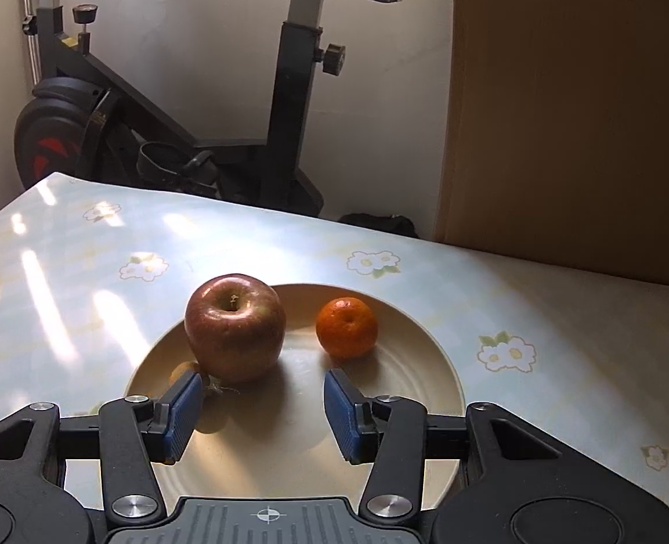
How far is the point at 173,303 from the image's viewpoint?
0.33 m

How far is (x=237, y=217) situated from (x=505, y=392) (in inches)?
11.85

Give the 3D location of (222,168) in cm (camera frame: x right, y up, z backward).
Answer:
(-21.8, 20.8, -82.7)

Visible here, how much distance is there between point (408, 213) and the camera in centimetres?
111.8

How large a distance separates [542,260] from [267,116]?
0.83 meters

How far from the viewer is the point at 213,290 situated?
0.25m

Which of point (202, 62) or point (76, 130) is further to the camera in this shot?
point (202, 62)

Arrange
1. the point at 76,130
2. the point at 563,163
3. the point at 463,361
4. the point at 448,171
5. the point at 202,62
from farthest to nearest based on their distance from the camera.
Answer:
the point at 202,62 > the point at 76,130 > the point at 448,171 > the point at 563,163 > the point at 463,361

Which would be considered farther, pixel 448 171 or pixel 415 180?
pixel 415 180

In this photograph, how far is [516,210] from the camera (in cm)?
38.2

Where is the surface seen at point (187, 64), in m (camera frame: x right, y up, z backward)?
(-0.365, 0.544, -0.992)

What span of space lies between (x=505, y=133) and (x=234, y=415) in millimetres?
307

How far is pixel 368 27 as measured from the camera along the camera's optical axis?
849 mm

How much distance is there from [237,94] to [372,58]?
1.179ft

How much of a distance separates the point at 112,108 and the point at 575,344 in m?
0.90

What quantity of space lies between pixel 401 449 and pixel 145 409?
0.06m

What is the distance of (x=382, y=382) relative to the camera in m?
0.27

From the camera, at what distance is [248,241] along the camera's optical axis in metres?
0.40

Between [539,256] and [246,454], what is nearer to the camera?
[246,454]

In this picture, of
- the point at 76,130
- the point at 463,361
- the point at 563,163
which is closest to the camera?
the point at 463,361

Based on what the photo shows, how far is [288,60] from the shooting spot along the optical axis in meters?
0.66

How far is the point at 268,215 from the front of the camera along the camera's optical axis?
0.44m

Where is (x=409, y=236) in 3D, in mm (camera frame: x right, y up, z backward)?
(193, 90, -1092)
